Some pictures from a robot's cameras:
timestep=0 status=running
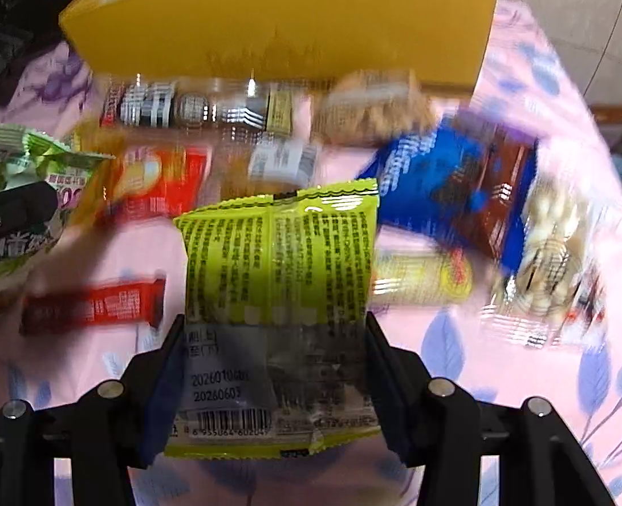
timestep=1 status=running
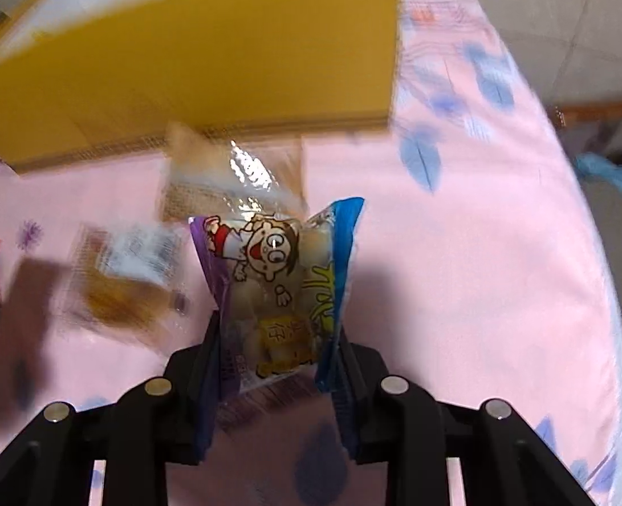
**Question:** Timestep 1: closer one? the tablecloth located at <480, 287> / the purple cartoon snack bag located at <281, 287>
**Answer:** the purple cartoon snack bag

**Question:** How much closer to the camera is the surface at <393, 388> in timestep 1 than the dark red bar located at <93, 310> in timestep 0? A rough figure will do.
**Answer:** 12 centimeters

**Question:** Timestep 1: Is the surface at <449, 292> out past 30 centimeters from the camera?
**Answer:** no

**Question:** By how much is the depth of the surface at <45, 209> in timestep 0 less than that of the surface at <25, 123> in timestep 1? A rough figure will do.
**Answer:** 6 centimeters

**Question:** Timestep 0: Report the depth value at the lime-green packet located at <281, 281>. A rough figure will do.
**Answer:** around 12 centimeters

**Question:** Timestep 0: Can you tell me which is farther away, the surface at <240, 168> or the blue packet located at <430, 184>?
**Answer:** the surface at <240, 168>

